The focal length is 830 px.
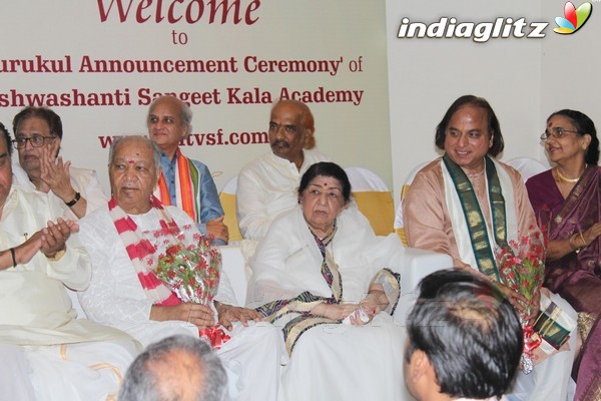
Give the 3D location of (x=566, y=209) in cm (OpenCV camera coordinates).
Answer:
(162, 5, 505)

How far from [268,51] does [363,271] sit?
228 centimetres

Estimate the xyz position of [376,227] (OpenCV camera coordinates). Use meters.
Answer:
(0.53, 0.19, 5.86)

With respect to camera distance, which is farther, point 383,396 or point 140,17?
point 140,17

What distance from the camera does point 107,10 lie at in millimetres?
5758

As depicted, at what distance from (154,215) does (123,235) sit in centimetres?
25

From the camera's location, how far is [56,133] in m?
4.70

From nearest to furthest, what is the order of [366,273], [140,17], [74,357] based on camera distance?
1. [74,357]
2. [366,273]
3. [140,17]

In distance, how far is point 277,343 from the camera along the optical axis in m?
3.98

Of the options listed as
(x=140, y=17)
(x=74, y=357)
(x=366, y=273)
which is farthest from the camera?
(x=140, y=17)

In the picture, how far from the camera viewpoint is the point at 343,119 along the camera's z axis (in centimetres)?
639

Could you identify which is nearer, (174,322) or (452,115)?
(174,322)

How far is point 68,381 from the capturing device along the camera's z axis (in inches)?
134

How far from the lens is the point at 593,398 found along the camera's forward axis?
4.17 meters

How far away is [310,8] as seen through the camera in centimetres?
629

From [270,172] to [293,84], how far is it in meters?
1.11

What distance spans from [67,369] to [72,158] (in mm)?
2573

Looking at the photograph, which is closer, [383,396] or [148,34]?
[383,396]

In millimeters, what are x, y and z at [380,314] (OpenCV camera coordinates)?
(421, 601, 4387)

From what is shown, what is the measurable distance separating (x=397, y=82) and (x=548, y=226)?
2125 millimetres

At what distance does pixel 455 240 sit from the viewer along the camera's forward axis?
4836mm

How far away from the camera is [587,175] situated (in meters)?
5.12

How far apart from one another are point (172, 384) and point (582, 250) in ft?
12.3
